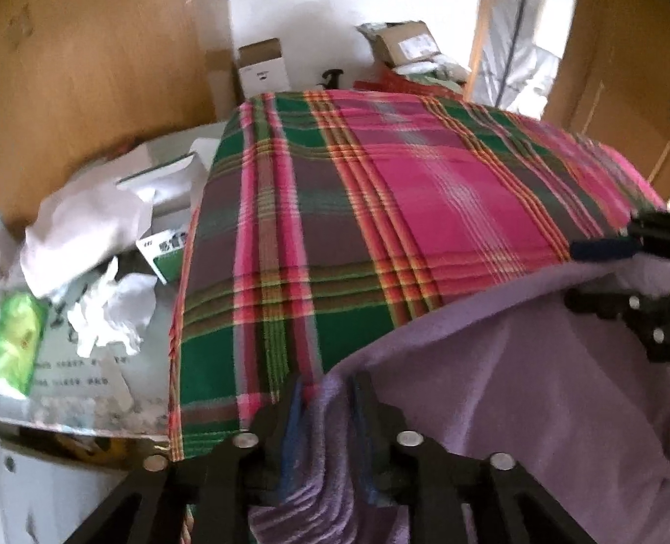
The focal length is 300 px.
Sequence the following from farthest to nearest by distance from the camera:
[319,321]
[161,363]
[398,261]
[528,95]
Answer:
[528,95], [161,363], [398,261], [319,321]

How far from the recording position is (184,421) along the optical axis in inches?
4.71

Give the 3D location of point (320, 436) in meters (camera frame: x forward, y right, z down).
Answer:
(0.099, -0.005, 0.060)

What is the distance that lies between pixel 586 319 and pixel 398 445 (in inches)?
6.35

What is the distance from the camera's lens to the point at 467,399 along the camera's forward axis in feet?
0.363

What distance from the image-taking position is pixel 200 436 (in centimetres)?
11.3

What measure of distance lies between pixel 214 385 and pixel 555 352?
0.572ft

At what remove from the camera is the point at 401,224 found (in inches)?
7.41

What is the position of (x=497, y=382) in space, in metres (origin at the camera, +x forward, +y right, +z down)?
(0.116, 0.074, 0.048)

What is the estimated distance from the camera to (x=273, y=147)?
0.231 meters

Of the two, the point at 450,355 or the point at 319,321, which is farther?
the point at 319,321

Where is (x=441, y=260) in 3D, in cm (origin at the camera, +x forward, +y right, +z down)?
(17.2, 6.3, -0.8)

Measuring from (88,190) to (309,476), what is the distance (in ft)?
1.480

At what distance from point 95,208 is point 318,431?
0.384m

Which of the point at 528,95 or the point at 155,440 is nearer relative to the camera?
the point at 155,440

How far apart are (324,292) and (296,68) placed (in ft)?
3.778

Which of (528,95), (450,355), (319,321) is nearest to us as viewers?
(450,355)

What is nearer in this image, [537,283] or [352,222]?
[537,283]

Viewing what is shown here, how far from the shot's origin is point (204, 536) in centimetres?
3.7

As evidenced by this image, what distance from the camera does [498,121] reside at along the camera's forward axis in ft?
1.098

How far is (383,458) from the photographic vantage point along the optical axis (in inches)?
2.67

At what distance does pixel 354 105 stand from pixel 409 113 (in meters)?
0.064

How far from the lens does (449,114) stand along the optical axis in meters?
0.323
